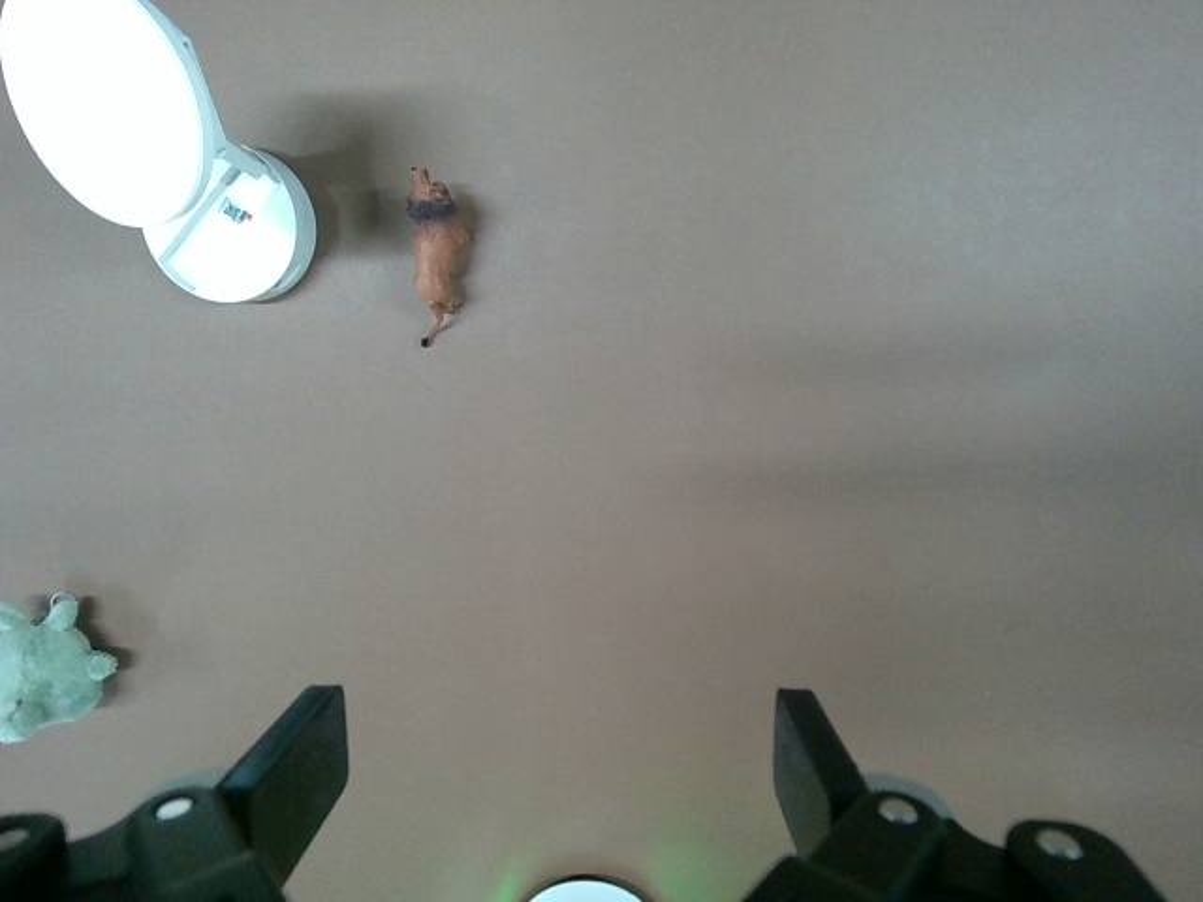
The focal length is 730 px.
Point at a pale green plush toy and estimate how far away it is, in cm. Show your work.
Position in the image: (46, 668)
Edges: (59, 594), (59, 724)
Size in the image = 724 - 594 = 130 px
Real size ≈ 11.1 cm
Distance = focal length * real size / size in the image = 730 * 11.1 / 130 = 62.3 cm
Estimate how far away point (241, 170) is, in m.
0.500
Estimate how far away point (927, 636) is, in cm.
63.9
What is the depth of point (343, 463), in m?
0.612
